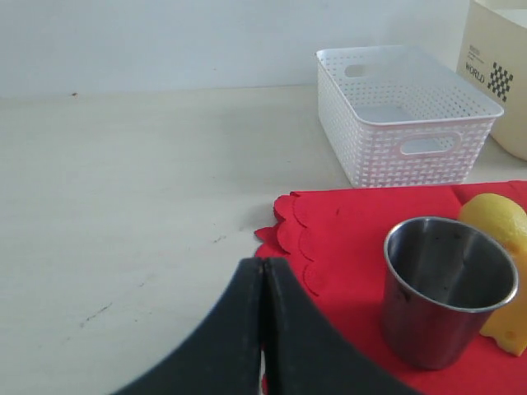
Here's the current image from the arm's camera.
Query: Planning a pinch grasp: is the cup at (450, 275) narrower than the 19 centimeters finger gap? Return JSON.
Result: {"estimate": true}
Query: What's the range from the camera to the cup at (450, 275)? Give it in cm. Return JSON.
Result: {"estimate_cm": 29.2}
